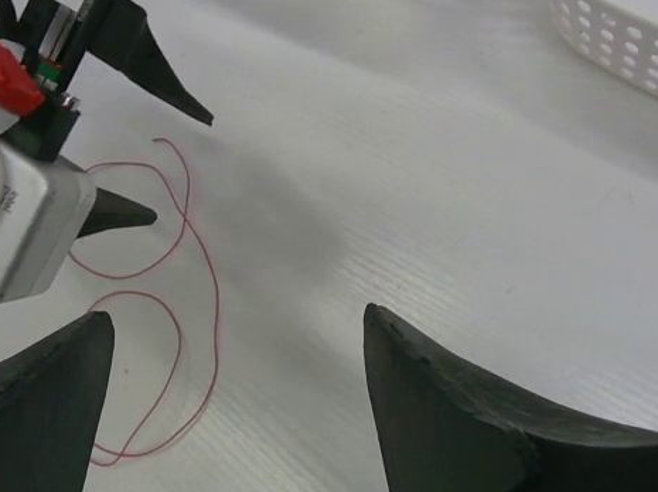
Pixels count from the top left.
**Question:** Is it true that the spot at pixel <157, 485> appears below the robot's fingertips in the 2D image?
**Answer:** Yes.

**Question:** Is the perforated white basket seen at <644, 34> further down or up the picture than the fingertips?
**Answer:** Up.

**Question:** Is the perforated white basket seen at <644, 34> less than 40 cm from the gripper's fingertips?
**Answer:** Yes.

